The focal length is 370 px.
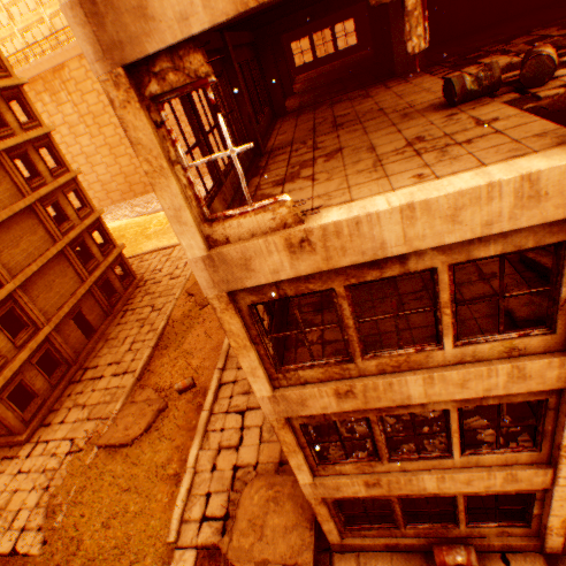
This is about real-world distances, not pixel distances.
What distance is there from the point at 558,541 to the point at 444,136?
9.20 metres

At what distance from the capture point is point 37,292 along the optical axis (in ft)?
67.7

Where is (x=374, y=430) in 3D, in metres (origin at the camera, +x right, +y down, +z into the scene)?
(1.75, 2.88, 7.16)

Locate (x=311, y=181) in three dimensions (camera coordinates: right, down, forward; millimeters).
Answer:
(467, -1748, 6515)

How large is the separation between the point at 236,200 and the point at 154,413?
12.9 meters

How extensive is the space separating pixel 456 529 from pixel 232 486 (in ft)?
22.4

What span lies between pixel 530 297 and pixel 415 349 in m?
2.39

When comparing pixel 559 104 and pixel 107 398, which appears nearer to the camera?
pixel 559 104

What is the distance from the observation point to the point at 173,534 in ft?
36.9

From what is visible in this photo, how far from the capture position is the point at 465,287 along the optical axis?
7671mm

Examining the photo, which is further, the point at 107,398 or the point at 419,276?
the point at 107,398

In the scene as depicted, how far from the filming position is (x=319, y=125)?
1013cm

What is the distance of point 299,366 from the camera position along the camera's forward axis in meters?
6.43

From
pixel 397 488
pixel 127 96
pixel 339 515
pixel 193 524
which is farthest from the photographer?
pixel 193 524

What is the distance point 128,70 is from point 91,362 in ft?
72.3

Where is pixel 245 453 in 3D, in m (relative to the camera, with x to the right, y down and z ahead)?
(-1.39, 6.26, 13.11)

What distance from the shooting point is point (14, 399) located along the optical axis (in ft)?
67.8

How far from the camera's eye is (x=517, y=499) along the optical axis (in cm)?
954

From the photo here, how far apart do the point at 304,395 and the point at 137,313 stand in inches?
871

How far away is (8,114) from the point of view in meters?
21.5

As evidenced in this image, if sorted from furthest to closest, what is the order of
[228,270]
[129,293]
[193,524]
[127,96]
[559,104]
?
[129,293] → [193,524] → [559,104] → [228,270] → [127,96]

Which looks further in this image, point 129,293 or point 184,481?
point 129,293

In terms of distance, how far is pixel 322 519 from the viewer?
9.07 metres
